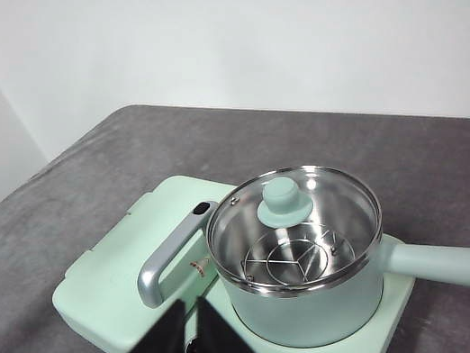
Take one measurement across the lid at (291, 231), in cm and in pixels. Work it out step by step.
Physical size ≈ 15.2 cm
Endpoints: (212, 253), (379, 207)
Size in pixels = √((379 − 212)² + (253 − 207)²) = 173 px
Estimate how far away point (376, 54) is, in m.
0.65
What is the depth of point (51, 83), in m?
1.29
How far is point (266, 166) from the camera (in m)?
0.70
